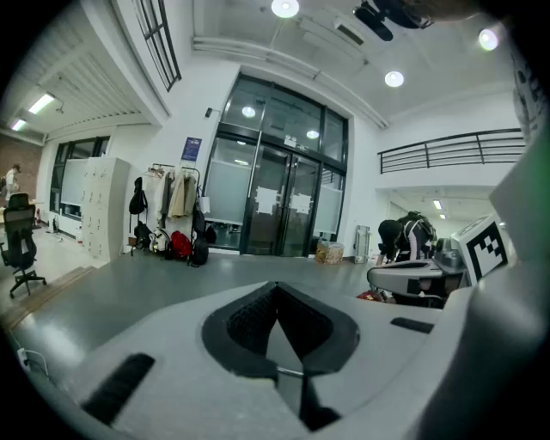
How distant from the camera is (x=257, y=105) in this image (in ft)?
8.757

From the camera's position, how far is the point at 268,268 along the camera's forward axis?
2.326 meters

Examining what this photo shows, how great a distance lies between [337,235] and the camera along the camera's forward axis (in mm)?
3665

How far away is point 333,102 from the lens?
3049 mm

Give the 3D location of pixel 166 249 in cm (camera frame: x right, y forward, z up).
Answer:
(-178.3, 172.5, -52.0)

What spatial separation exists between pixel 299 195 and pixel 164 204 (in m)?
2.789

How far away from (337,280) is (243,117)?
4.048m

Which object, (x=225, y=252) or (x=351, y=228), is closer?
(x=225, y=252)

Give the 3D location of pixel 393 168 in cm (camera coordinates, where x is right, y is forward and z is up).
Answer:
(386.5, 325.9, 164.4)

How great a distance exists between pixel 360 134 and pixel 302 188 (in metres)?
2.939

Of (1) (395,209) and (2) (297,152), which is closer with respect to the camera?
(2) (297,152)

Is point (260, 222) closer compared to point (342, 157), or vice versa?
point (260, 222)

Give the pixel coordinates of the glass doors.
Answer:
(276, 202)

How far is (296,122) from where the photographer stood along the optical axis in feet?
10.061

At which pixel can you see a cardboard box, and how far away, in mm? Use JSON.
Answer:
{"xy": [328, 252], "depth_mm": 2997}

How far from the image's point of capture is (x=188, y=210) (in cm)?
172.2

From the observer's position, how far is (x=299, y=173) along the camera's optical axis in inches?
123.66

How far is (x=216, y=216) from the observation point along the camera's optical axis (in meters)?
2.646

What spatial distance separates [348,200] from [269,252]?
2644mm
